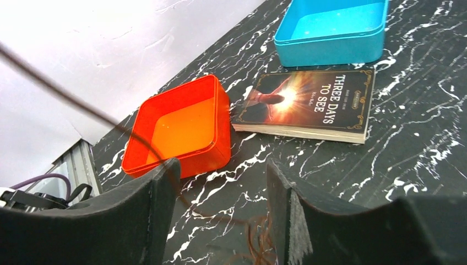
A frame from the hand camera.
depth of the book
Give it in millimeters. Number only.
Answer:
388
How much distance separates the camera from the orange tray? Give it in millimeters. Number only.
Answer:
504
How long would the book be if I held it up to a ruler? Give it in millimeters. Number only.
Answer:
206
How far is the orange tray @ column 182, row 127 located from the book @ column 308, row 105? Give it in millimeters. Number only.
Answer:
260
